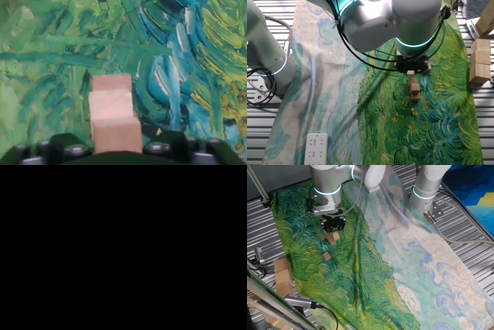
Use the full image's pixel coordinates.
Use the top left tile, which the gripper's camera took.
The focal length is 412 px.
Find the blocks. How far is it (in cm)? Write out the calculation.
Position in the image: (114, 111)
Opposite edges: (89, 116), (135, 112)
Span in pixels = sqrt((135 - 89)^2 + (116 - 112)^2) = 46 px
Physical span: about 3.1 cm
Depth = focal length * physical span / span in pixels = 412 * 3.1 / 46 = 27.8 cm
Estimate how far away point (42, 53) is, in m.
0.345
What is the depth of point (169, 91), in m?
0.351
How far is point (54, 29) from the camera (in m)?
0.347
